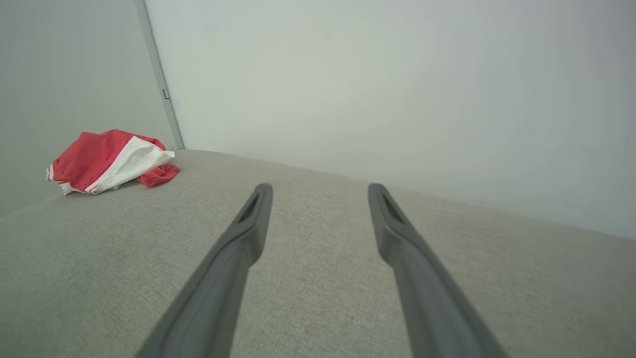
Input: Give the depth of the spot at x=205, y=84 relative to the camera.
A) 8.1 centimetres
B) 79.1 centimetres
C) 17.3 centimetres
D) 37.0 centimetres
Output: B
Input: Give the depth of the spot at x=467, y=271 relative to the camera.
A) 24.9 centimetres
B) 11.6 centimetres
Output: A
Input: Give the depth of the spot at x=150, y=222 relative to the camera.
A) 186.8 centimetres
B) 59.5 centimetres
C) 33.6 centimetres
D) 105.4 centimetres
Output: C
Input: Give the depth of the spot at x=385, y=65 relative to the camera.
A) 85.5 centimetres
B) 52.5 centimetres
Output: B
